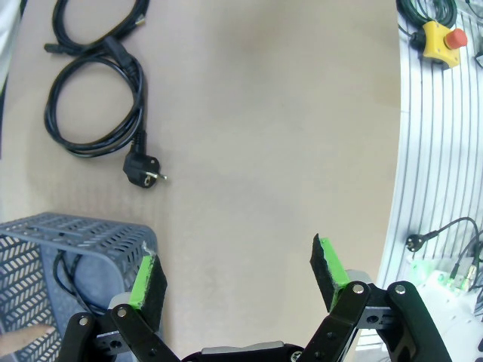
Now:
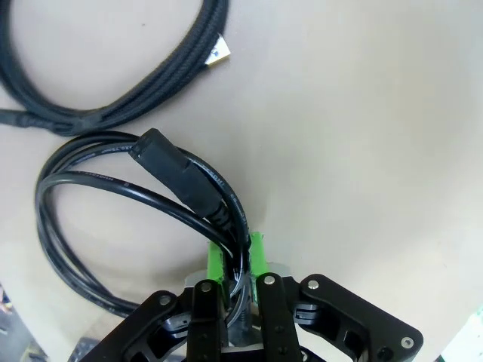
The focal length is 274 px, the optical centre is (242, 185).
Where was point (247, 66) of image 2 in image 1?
[152, 24]
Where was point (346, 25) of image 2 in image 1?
[192, 3]
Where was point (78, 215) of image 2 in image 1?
[71, 98]
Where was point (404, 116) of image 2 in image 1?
[224, 33]
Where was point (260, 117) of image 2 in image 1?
[155, 41]
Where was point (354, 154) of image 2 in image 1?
[198, 52]
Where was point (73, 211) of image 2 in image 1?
[69, 97]
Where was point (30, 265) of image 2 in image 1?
[30, 144]
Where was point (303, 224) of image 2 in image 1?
[176, 90]
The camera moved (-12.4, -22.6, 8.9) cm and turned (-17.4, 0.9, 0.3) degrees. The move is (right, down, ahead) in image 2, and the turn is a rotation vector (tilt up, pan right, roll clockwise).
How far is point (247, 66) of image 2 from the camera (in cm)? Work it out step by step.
In image 1: (152, 24)
Lens distortion: too large to triangulate
Estimated depth ≈ 13.1 cm
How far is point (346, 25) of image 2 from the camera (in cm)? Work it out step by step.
In image 1: (192, 3)
Lens distortion: too large to triangulate
Estimated depth ≈ 12.0 cm
